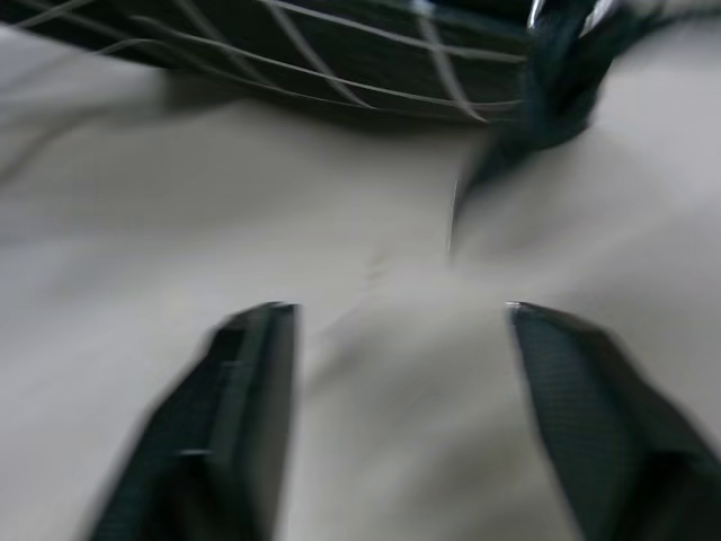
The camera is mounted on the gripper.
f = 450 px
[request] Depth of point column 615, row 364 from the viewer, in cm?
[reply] 7.0 cm
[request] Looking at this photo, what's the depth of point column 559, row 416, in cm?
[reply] 7.9 cm
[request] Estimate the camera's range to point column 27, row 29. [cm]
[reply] 19.1 cm
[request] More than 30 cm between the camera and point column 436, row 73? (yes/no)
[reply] no
